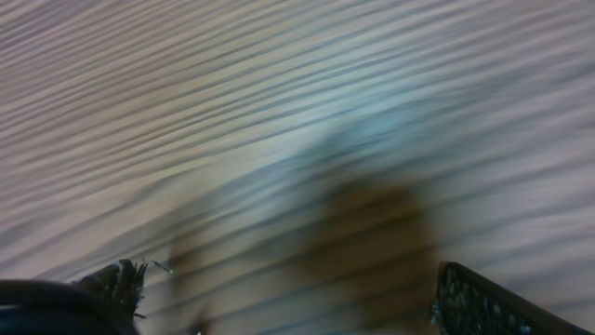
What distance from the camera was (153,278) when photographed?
0.381 ft

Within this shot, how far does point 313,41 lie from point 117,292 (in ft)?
0.332

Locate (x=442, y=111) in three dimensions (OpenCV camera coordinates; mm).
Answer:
(48, -18, 98)

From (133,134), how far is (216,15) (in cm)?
5.7

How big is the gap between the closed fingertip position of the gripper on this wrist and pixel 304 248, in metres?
0.013

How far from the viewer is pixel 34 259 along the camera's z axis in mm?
127

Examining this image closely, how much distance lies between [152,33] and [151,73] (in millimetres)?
17

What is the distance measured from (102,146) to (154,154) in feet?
0.081

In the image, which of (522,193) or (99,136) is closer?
(522,193)

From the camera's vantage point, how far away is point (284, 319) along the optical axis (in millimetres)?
105

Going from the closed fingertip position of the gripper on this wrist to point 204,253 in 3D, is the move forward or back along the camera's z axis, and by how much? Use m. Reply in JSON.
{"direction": "forward", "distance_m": 0.018}

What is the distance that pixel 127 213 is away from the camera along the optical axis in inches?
4.71

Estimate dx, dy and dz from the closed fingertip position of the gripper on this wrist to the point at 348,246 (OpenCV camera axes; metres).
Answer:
(0.018, -0.008, 0.008)

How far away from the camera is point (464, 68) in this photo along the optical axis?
98 millimetres

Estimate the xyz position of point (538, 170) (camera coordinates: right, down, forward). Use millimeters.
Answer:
(75, 2, 92)

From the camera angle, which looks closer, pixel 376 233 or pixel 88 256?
pixel 376 233

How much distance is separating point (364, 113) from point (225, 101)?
5.2 centimetres

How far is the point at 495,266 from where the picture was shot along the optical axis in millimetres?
93

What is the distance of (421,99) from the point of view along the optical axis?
0.100 m

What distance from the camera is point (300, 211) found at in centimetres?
10.6

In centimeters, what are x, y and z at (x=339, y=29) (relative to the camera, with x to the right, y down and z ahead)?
(1.6, -4.8, 10.7)

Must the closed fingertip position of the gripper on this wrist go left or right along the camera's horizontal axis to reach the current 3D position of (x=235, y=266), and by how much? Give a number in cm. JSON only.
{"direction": "left", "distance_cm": 2.1}

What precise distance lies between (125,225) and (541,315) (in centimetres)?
13.2

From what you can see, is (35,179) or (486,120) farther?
(35,179)

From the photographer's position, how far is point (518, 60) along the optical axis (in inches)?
3.73
